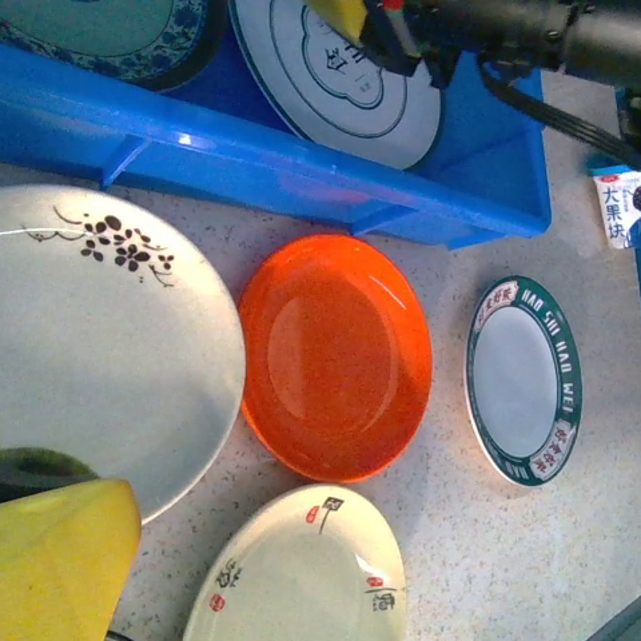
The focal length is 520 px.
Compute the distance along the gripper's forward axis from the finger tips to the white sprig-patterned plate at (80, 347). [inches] 5.2in in the pointing direction.
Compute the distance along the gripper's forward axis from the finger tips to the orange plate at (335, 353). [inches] 8.5in in the pointing direction.
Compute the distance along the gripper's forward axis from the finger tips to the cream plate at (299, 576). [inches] 5.0in in the pointing direction.
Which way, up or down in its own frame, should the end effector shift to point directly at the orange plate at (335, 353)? It's down in the gripper's frame.
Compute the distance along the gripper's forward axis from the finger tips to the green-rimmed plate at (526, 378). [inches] 13.0in in the pointing direction.
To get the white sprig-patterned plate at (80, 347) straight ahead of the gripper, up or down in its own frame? Go down.
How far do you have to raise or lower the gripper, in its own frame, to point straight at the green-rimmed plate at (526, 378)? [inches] You'd move 7.4in down.
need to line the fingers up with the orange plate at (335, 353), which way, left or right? Left, that's it.
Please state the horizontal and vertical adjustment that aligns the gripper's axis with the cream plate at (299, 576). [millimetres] Shift 53mm to the left and 192mm down.
